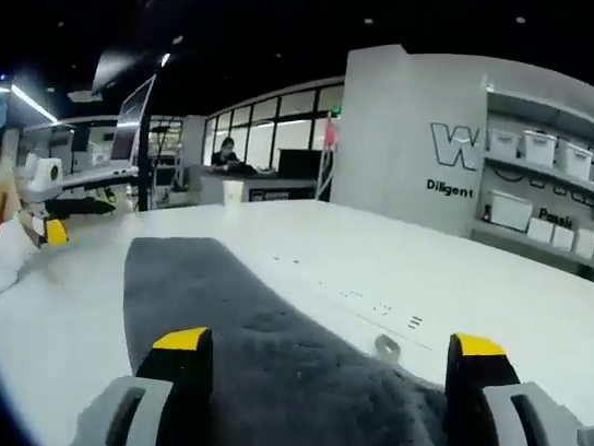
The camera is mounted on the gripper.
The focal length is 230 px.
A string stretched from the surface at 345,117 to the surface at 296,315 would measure 280 centimetres.
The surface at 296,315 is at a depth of 21 centimetres.
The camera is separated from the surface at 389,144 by 234 centimetres.
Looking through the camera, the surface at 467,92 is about 165 centimetres away.
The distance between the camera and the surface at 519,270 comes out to 37 centimetres.
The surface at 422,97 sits 202 centimetres from the camera.
